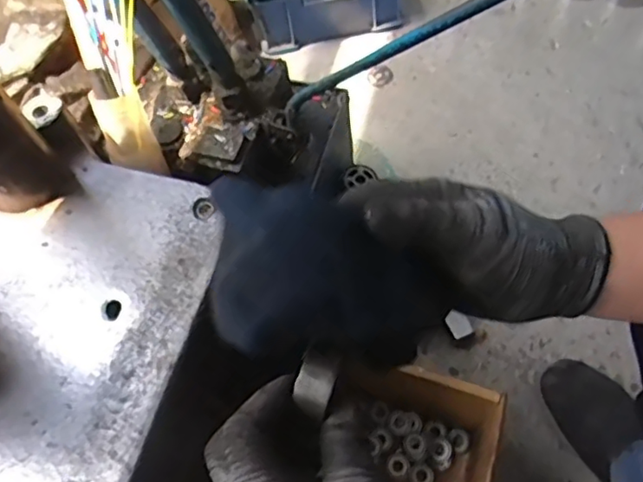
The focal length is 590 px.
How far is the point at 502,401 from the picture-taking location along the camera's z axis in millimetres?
616

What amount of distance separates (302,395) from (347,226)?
0.327ft

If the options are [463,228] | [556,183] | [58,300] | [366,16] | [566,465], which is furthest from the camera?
[366,16]

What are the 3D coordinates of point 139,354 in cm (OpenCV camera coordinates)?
(-12.9, 8.0, 42.3)

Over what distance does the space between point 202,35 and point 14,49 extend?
9.21 inches

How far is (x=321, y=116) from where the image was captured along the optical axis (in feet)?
2.42

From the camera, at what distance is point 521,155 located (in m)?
1.00

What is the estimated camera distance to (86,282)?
17.89 inches

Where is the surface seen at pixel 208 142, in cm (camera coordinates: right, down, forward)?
(-11.5, -10.2, 60.3)

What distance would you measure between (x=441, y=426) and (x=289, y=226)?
0.53 meters

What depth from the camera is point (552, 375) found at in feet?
2.50

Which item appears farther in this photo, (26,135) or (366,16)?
(366,16)

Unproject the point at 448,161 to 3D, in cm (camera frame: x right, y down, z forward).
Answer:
(21.8, -13.7, 99.1)

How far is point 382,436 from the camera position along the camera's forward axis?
29.80 inches

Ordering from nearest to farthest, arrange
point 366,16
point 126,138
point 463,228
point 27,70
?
point 463,228 < point 126,138 < point 27,70 < point 366,16

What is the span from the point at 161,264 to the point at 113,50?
0.711 ft

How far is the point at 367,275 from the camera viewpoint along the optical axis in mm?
318

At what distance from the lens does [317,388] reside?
332 millimetres

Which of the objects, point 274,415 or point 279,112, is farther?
point 279,112

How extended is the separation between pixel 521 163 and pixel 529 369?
14.68 inches

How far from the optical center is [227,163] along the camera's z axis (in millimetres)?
603

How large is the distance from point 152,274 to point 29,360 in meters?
0.10

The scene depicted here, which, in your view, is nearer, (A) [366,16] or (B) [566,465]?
(B) [566,465]
